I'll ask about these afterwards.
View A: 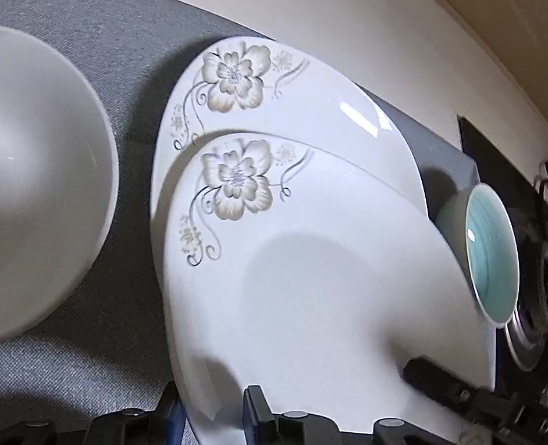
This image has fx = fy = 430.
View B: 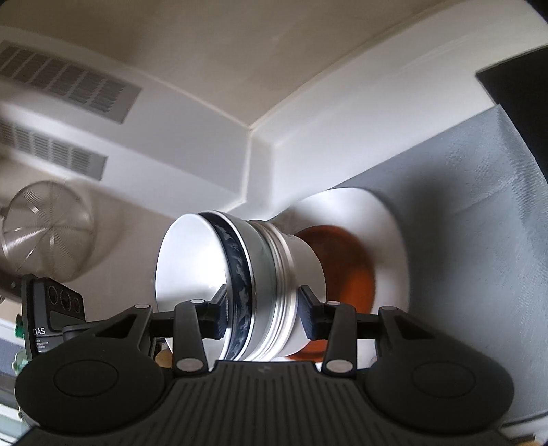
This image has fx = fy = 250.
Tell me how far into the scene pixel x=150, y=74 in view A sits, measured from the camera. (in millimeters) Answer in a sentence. Seen from the camera, pixel x=150, y=74 in view A lies at a depth of 217 millimetres.
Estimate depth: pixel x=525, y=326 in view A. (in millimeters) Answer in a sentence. By my estimate, pixel x=525, y=326 in view A is 463 millimetres from the camera.
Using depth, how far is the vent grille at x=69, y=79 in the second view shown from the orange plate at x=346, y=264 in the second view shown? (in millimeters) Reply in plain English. Straight-line distance, the vent grille at x=69, y=79 in the second view shown to the orange plate at x=346, y=264 in the second view shown: 448 millimetres.
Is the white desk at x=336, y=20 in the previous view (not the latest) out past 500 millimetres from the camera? no
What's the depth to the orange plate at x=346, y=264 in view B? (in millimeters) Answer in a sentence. Seen from the camera, the orange plate at x=346, y=264 in view B lies at a depth of 253 millimetres.
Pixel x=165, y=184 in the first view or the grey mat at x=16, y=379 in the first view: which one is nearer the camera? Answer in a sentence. Comparing how far pixel x=165, y=184 in the first view and the grey mat at x=16, y=379 in the first view are from the camera, the nearer is the grey mat at x=16, y=379 in the first view.
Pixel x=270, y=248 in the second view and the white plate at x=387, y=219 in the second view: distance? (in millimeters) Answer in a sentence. The straight-line distance between pixel x=270, y=248 in the second view and the white plate at x=387, y=219 in the second view is 151 millimetres.
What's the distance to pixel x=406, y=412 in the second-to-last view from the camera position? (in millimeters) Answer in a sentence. Pixel x=406, y=412 in the second-to-last view lies at roughly 213 millimetres from the camera.
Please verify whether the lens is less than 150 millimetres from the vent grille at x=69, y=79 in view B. no
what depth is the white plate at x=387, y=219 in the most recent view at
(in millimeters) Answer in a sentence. The range from the camera to the white plate at x=387, y=219 in the most recent view is 241 millimetres.
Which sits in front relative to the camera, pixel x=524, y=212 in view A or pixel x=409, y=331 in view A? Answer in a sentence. Comparing pixel x=524, y=212 in view A and pixel x=409, y=331 in view A, the smaller distance from the camera belongs to pixel x=409, y=331 in view A.
